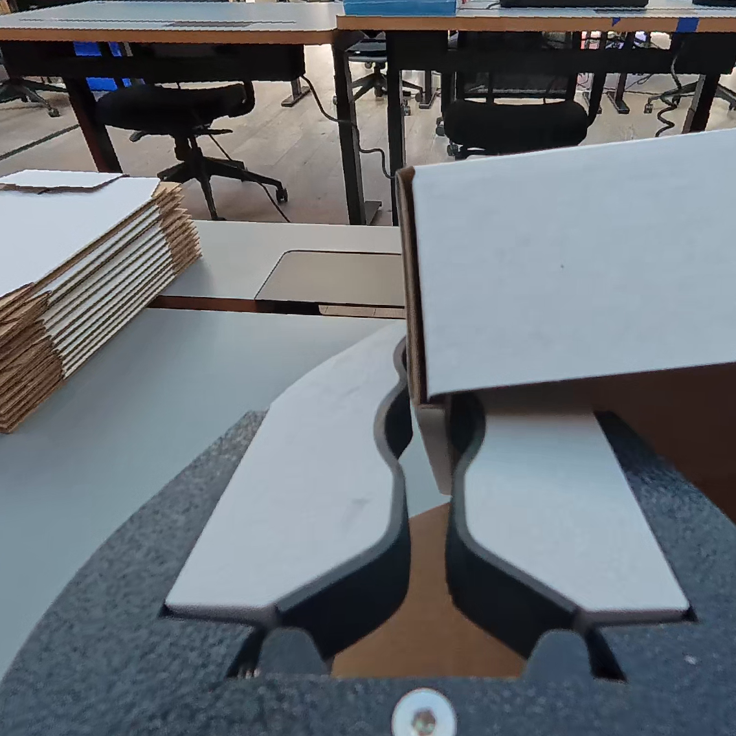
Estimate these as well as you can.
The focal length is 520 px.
Tell me how far into the scene the spot at pixel (380, 274) sits, measured from the camera. (in cm) Answer in JSON.
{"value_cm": 48.6}
What depth does the camera see the spot at pixel (183, 634) at? (in cm) Answer in JSON.
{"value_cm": 6.3}
I'd like to know the distance between the spot at pixel (183, 634) and the spot at pixel (380, 274). (in cm) Answer in JSON.
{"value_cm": 44.0}
Identify whichever of the spot at pixel (724, 589) and the spot at pixel (151, 87) lies farther from the camera. Answer in JSON.
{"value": "spot at pixel (151, 87)"}
So how far is the spot at pixel (62, 529) from the spot at pixel (624, 357)? (in cm) Answer in JSON.
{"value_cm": 30.4}
I'd like to know how much farther the spot at pixel (62, 529) is than the spot at pixel (624, 357) from where the camera is. (in cm) Answer in JSON.
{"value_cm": 21.3}
what depth is the spot at pixel (221, 252) at
(in cm) Answer in JSON.
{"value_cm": 54.1}
How far is the spot at pixel (151, 87) located from the spot at pixel (221, 252)? (in cm) Answer in JSON.
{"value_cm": 217.3}
